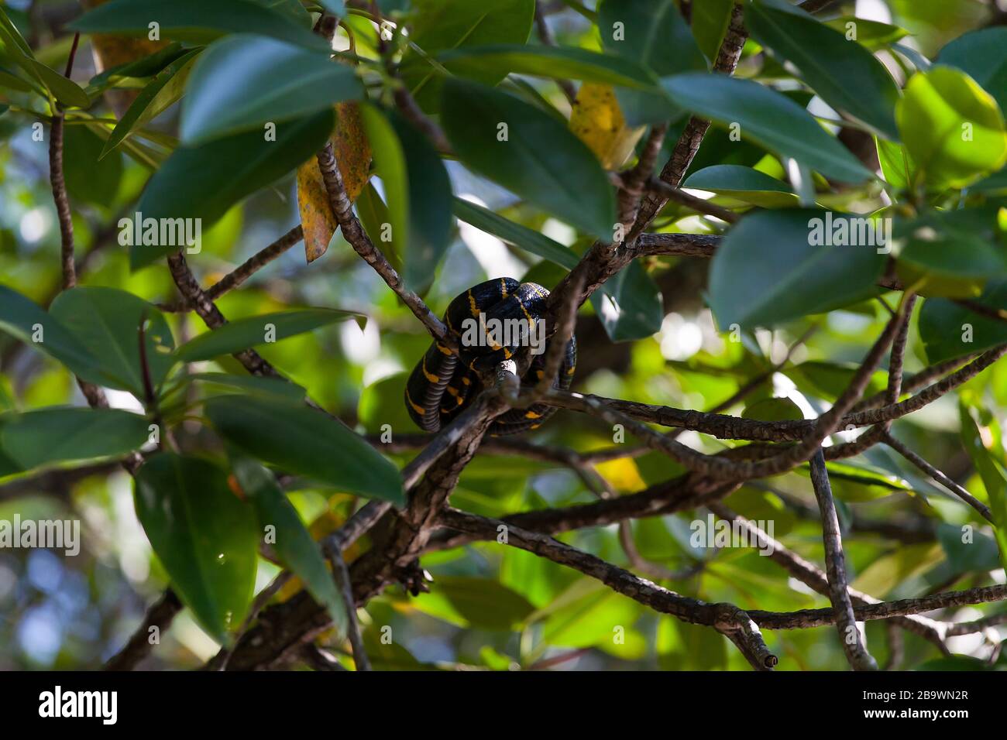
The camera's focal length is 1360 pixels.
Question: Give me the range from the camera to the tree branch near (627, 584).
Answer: 124.5cm.

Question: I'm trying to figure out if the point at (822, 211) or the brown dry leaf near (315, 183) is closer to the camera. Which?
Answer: The point at (822, 211).

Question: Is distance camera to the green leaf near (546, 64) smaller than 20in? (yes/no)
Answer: No.

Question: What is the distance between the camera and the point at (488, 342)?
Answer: 123.8cm.

